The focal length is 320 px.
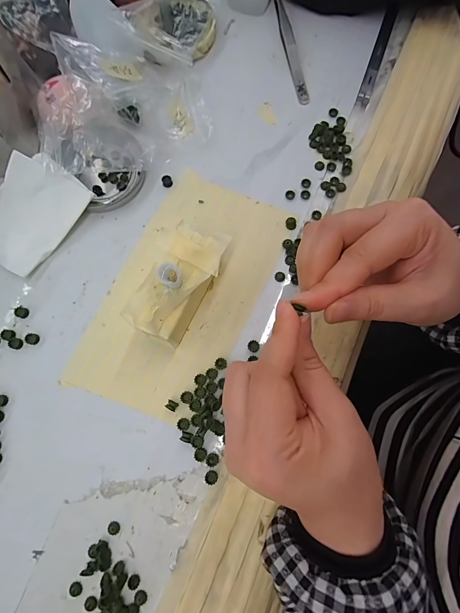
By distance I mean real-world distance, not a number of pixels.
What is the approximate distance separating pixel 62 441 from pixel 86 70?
0.910 ft

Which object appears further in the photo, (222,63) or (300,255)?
(222,63)

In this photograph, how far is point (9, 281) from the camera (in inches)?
10.36

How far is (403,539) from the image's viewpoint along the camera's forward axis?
16.8 cm

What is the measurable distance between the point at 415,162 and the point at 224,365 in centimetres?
23.9

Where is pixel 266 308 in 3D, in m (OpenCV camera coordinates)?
(0.029, 0.002, 0.248)

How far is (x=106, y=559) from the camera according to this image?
0.20 m

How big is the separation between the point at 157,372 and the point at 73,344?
0.228ft

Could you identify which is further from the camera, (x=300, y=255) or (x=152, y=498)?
(x=152, y=498)

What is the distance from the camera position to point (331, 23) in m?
0.32

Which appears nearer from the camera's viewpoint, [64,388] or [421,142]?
[64,388]

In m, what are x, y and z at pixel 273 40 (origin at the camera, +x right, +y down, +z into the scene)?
(0.043, -0.254, 0.318)

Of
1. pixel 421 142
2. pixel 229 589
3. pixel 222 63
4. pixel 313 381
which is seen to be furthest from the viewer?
pixel 222 63

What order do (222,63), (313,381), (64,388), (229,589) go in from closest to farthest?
(313,381) → (229,589) → (64,388) → (222,63)

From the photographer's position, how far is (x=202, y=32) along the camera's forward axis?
0.32m

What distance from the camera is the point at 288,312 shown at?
161 mm

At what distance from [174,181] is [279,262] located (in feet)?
0.38

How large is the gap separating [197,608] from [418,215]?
26.8cm

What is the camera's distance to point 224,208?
0.27 meters

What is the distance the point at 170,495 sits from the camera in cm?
21.4

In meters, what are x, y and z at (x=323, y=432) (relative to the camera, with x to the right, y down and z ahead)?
(0.046, 0.062, 0.148)

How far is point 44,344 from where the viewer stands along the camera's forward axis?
24.8 centimetres

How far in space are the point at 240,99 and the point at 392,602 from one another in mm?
375
